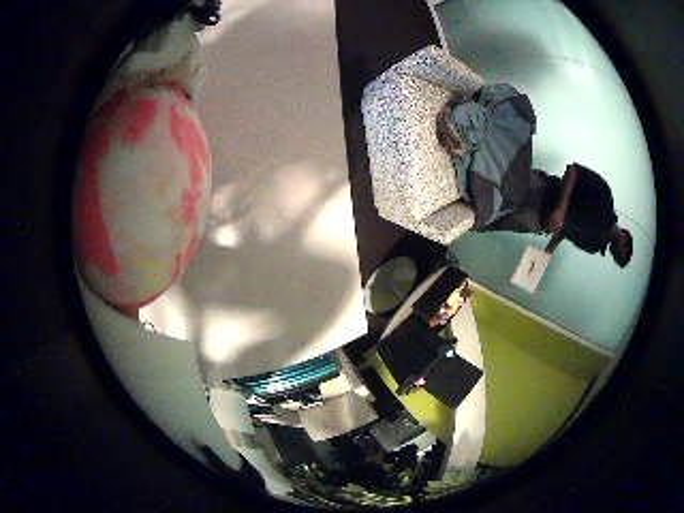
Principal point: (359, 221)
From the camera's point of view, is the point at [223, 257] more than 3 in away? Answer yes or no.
Yes.
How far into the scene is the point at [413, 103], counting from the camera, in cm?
About 54.0 cm.
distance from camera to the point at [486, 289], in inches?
About 53.2 in.
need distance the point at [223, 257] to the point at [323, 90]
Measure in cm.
About 18.1 cm.
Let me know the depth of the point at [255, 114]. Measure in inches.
About 4.0 in.
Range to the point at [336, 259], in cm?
About 17.7 cm.
